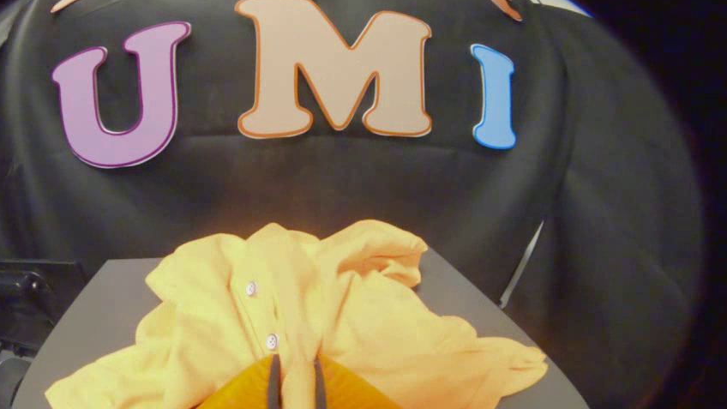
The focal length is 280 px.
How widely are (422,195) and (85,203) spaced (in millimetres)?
653

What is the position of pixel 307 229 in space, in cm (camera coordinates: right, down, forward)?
(-9.8, 5.0, 48.7)

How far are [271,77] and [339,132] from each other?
14.8 centimetres

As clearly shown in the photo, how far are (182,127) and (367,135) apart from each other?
0.300 m

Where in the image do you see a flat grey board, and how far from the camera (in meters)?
[105, 331], 0.121 meters

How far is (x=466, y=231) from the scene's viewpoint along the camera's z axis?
59.6 cm

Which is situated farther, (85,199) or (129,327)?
(85,199)

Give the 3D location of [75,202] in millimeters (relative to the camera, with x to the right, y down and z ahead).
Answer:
(-534, -38, 326)

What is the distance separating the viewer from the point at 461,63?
465 millimetres

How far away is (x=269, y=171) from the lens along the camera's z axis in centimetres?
43.5

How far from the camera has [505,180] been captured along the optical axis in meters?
0.585

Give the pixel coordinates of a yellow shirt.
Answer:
[293, 315]

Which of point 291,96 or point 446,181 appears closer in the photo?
point 291,96

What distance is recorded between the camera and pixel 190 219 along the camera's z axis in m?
0.420

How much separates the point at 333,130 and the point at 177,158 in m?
0.261

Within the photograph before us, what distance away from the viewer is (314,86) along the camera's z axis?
39.9 cm

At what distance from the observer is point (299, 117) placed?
41.3 cm

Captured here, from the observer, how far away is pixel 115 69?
0.923ft

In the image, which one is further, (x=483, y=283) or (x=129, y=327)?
(x=483, y=283)
